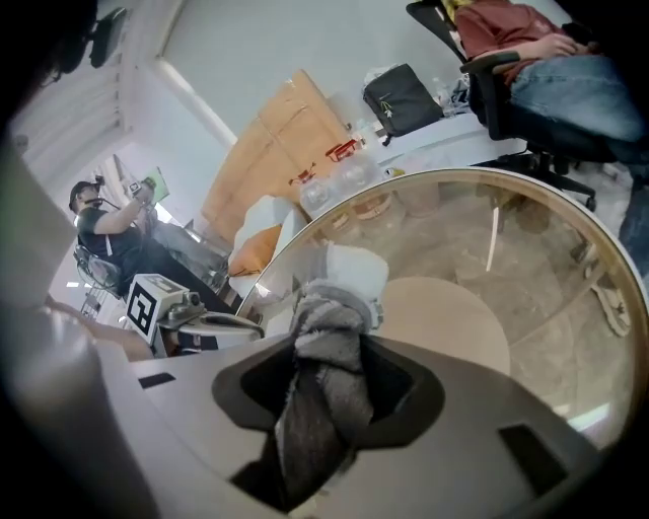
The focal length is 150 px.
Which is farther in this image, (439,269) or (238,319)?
(439,269)

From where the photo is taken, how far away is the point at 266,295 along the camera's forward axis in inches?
14.83

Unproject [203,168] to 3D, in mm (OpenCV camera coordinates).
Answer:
(-1311, -988, 1239)

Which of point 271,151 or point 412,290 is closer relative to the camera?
point 412,290

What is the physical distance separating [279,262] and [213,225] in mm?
2184

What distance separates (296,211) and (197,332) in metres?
1.020

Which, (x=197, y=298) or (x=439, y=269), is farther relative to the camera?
(x=439, y=269)

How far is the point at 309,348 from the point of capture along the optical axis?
0.086 meters

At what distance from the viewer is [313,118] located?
70.7cm

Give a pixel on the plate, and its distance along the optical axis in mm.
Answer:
(353, 271), 115 mm

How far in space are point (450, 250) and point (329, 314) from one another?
2.375 feet

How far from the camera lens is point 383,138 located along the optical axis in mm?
857

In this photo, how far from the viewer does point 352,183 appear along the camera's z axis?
69.9 cm

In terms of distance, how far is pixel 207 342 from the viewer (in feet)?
0.471

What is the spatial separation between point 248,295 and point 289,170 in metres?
1.008

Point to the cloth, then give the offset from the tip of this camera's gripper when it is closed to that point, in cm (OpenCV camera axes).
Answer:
(326,381), offset (0.7, 2.2, -2.6)

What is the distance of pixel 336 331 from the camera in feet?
0.308

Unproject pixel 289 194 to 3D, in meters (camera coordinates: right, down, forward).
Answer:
(-0.292, -0.541, 1.168)

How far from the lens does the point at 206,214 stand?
1.760 meters
